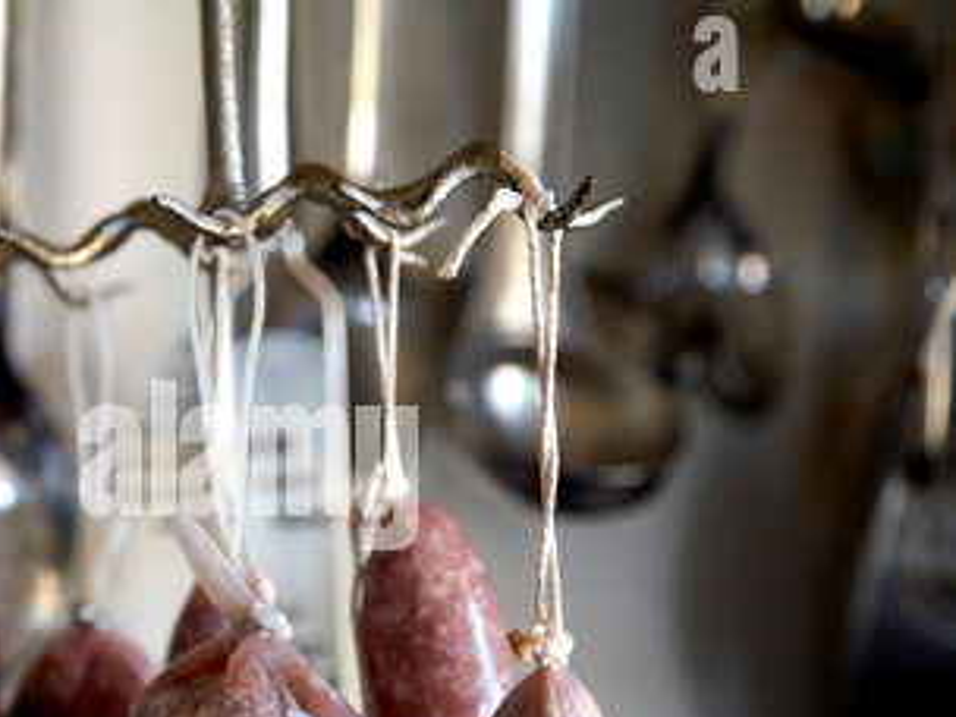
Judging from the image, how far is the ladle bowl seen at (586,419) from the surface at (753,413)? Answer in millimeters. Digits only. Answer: 119
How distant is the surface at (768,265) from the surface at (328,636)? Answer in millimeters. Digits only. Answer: 301
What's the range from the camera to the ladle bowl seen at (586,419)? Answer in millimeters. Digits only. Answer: 902
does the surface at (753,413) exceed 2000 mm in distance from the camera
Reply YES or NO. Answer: NO
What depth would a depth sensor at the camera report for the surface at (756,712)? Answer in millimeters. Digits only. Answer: 1010
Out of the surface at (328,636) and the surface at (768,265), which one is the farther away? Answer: surface at (768,265)
